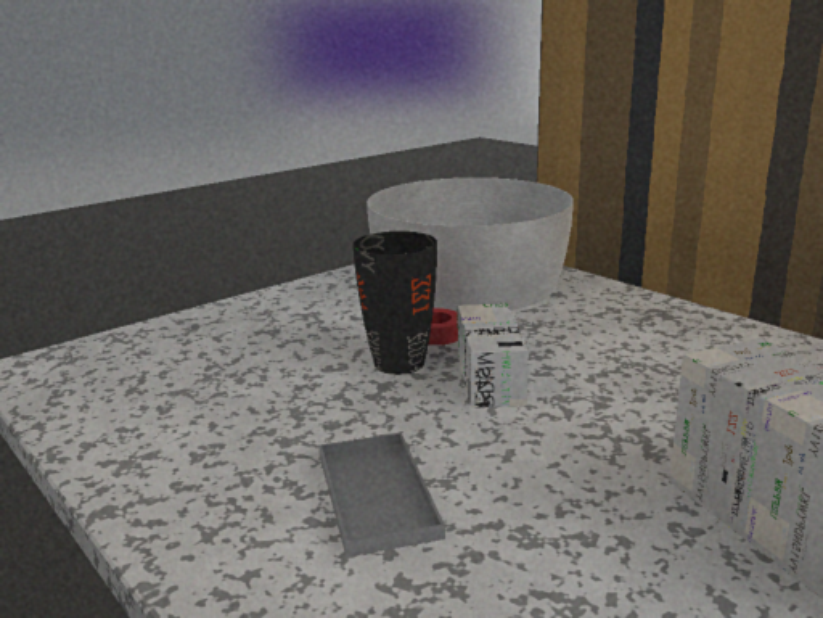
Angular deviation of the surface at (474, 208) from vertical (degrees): 7°
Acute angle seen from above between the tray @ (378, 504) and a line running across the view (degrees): 76°
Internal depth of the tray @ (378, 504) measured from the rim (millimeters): 8 mm
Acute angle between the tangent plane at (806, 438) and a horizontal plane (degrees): 90°
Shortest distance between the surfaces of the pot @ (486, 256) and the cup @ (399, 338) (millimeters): 83 mm
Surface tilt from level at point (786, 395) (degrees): 0°
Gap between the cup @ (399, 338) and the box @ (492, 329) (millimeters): 24 mm
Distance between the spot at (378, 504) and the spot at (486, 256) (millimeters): 357 mm
